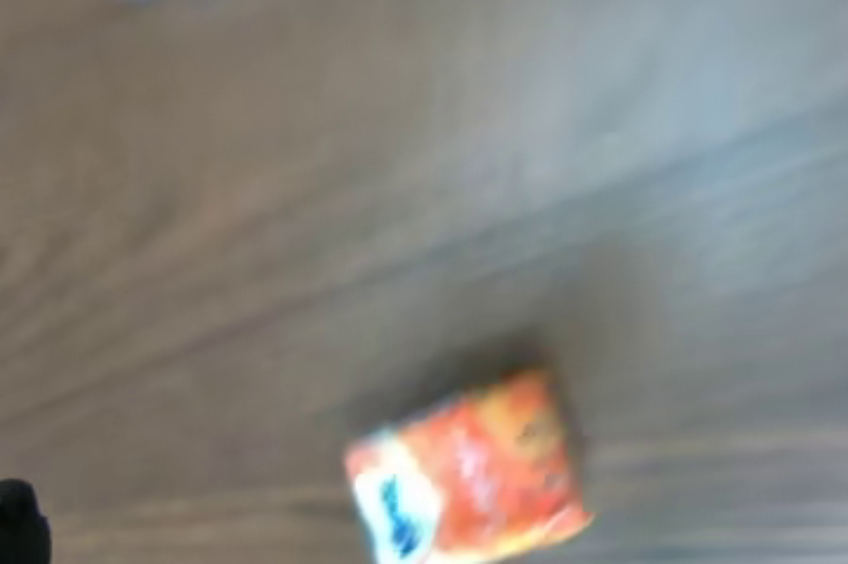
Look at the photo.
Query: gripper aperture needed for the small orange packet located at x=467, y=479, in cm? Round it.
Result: Something like 8 centimetres.
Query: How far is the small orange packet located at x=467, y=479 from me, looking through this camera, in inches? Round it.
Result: Its depth is about 10 inches.
